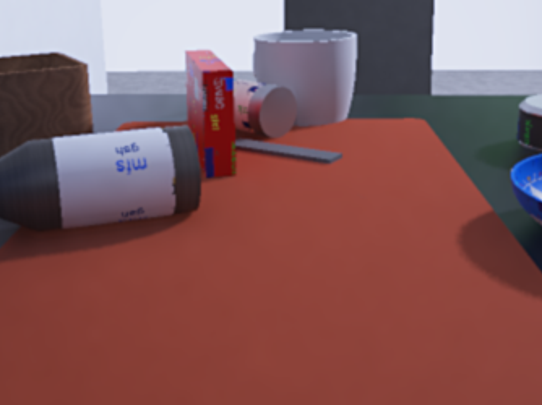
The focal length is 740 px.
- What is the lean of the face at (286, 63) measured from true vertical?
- about 2°
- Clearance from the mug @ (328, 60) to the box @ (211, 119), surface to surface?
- about 6.4 cm
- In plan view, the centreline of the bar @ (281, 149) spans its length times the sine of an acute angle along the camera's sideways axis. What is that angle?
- about 57°
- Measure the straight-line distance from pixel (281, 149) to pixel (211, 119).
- about 8.5 cm
